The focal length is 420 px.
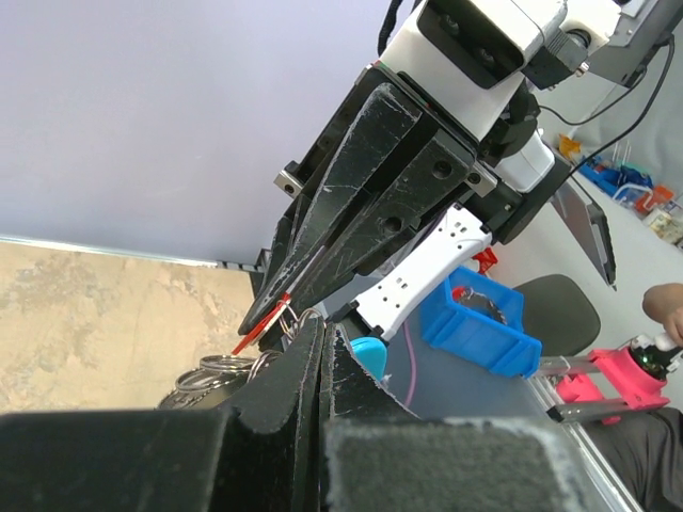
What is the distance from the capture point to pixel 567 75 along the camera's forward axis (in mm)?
153

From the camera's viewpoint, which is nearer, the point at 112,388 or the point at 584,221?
the point at 112,388

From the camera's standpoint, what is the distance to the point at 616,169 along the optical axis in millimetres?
2392

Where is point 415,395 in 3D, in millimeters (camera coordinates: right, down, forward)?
(112, 226, 691)

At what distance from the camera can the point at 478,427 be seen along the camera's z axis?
0.110ft

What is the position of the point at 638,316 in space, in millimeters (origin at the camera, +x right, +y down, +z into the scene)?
(1481, 290, 2099)

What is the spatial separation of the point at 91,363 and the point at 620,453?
1.05 meters

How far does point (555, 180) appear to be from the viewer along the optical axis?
1.679ft

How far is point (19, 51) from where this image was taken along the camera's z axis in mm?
488

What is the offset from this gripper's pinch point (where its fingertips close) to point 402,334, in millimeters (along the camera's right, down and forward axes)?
(112, 119, 649)

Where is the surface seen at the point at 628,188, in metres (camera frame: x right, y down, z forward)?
(1.551, -0.395, 2.283)

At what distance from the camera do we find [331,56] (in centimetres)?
59.9

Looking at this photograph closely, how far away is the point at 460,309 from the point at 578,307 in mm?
806

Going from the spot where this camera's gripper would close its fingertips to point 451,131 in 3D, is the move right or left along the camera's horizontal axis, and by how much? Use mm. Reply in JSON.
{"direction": "right", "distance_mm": 53}

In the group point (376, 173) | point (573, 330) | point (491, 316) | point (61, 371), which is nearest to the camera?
point (376, 173)

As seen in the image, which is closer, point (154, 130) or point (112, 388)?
point (112, 388)

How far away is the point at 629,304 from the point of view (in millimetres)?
2143

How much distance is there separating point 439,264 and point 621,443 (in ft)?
2.51

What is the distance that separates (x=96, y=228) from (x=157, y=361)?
0.27 metres

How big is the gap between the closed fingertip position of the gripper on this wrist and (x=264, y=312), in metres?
0.04

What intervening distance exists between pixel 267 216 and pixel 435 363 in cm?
41.4

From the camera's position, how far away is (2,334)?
476 mm

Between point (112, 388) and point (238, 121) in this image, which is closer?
point (112, 388)

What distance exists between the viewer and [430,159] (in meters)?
0.17

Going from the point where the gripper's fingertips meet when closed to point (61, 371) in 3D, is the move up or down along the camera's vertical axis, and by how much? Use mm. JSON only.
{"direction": "down", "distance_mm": 105}

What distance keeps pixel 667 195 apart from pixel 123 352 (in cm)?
262.9

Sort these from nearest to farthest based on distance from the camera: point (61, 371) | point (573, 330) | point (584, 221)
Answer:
1. point (61, 371)
2. point (584, 221)
3. point (573, 330)
